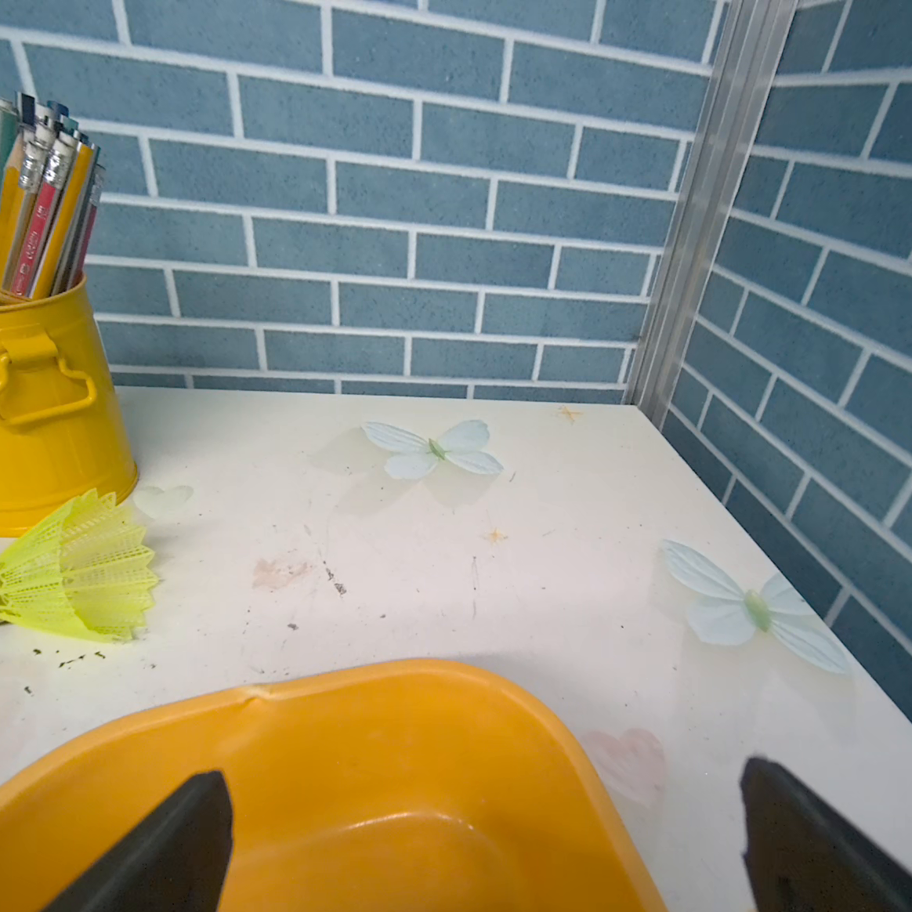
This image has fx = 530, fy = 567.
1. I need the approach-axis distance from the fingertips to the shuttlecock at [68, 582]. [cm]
11.6 cm
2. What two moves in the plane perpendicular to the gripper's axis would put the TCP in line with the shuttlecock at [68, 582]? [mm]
left: 167 mm and down: 44 mm
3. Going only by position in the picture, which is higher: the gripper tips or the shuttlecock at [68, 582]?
the shuttlecock at [68, 582]
